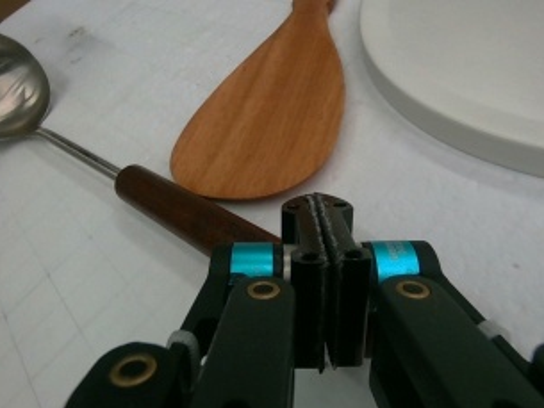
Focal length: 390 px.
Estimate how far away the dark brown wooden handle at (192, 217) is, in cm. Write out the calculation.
Physical size ≈ 1.5 cm
Endpoints: (182, 237), (203, 199)
Apparent size = sqrt((203 - 182)^2 + (237 - 199)^2) = 43 px
Depth = focal length * physical size / apparent size = 390 * 1.5 / 43 = 13.6 cm
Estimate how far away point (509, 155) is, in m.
0.122
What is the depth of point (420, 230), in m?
0.123
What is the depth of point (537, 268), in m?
0.105
